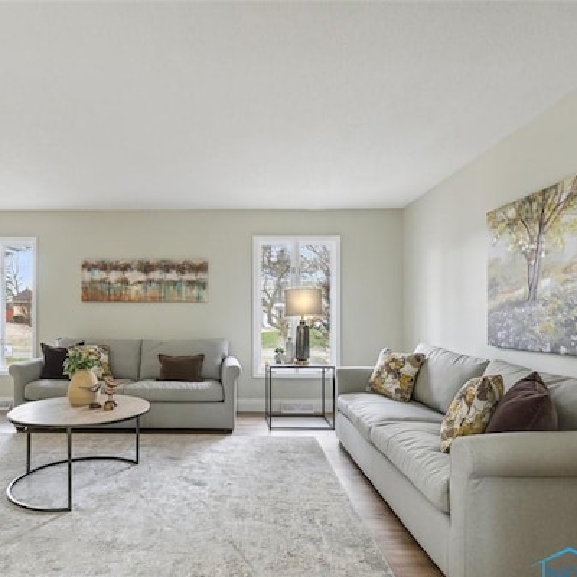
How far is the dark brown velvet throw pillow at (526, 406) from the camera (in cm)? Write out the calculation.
Opposite edges: (485, 429), (558, 428)
True size ≈ 32.6 cm
Apparent size = √((558 − 485)² + (429 − 428)²) = 73 px
Focal length ≈ 450 px
Depth = focal length × true size / apparent size = 450 × 32.6 / 73 = 201.0 cm
